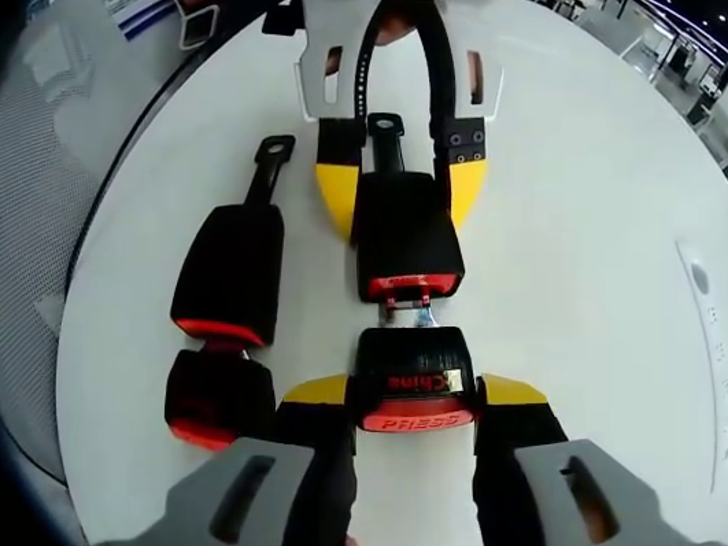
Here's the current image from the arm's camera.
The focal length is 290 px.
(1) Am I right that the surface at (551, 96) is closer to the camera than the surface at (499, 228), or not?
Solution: no
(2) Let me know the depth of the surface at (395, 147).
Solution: 17.7 centimetres
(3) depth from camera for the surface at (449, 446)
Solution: 11.8 centimetres
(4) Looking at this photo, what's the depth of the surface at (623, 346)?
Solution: 13.4 centimetres
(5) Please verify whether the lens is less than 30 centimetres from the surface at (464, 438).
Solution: yes
